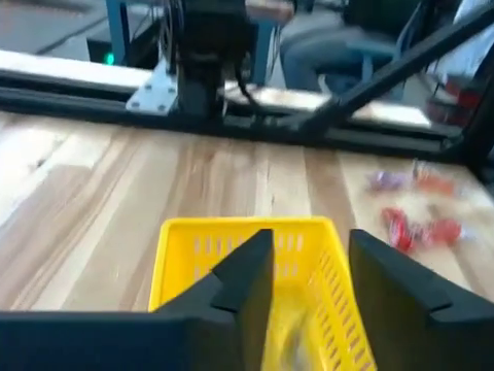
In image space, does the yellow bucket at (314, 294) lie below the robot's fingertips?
yes
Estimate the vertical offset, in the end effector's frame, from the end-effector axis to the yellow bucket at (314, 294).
down: 9.2 centimetres
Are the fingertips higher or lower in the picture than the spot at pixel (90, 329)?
higher
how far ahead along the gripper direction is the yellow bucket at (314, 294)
9.5 centimetres
